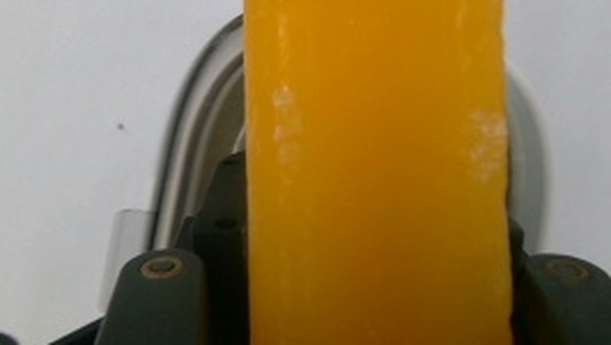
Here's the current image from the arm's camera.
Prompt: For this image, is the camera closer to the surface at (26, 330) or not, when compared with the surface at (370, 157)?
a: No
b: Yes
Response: a

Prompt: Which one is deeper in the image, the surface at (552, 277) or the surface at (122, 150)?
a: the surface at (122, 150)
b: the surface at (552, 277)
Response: a

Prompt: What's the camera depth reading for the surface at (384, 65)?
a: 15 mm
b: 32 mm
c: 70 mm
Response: c

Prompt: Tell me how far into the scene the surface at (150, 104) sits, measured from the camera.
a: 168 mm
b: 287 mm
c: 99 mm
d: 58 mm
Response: a

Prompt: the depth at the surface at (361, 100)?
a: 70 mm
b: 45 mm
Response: a

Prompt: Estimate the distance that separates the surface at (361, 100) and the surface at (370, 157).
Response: 8 mm.

